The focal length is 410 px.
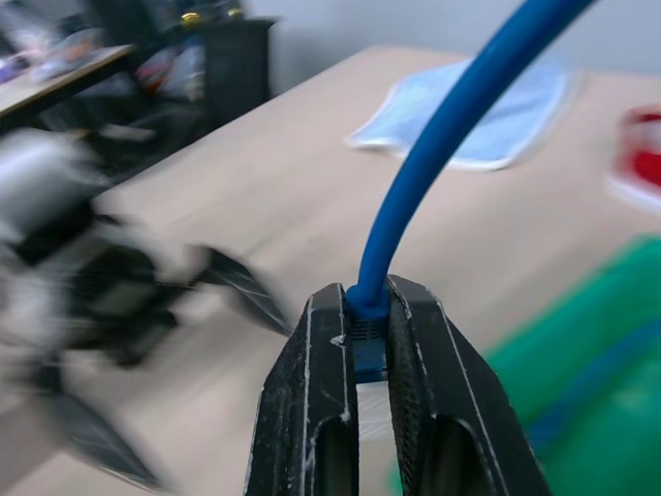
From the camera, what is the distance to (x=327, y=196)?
452 mm

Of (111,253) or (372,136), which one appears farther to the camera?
(372,136)

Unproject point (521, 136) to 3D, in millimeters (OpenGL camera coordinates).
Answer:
(203, 115, -419)

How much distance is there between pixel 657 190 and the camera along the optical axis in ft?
1.040

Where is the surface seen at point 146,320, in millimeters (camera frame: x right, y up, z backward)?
(-83, -34, -186)

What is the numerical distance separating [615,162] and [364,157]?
10.04 inches

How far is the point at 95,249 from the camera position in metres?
0.172

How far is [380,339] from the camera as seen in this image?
90 millimetres

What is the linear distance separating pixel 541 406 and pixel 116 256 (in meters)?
0.226

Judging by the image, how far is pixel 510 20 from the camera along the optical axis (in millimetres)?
58

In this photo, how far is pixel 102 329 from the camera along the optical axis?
0.176m

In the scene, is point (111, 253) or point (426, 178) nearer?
point (426, 178)

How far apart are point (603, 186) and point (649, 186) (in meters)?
0.031

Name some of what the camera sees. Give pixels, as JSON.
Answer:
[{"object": "blue cable", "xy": [454, 124]}]

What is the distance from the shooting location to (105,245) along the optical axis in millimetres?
174

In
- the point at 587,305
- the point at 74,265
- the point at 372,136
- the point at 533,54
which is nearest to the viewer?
the point at 533,54

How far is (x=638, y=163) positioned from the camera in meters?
0.348

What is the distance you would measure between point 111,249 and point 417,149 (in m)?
0.154
